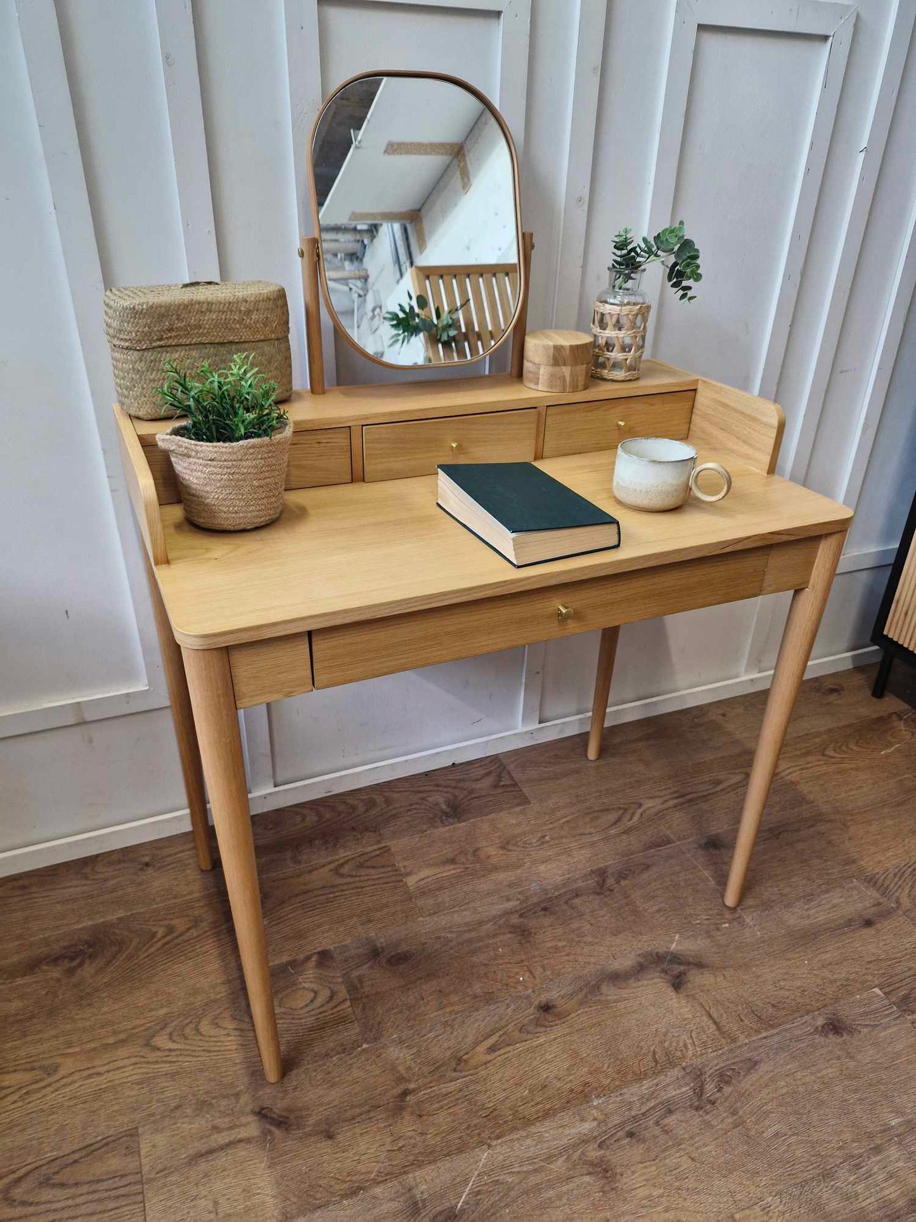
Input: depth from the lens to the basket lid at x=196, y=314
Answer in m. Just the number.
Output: 1.54
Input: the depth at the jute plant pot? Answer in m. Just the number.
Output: 1.45
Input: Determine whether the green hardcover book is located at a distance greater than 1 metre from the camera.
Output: Yep
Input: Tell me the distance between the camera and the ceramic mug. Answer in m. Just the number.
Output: 1.58
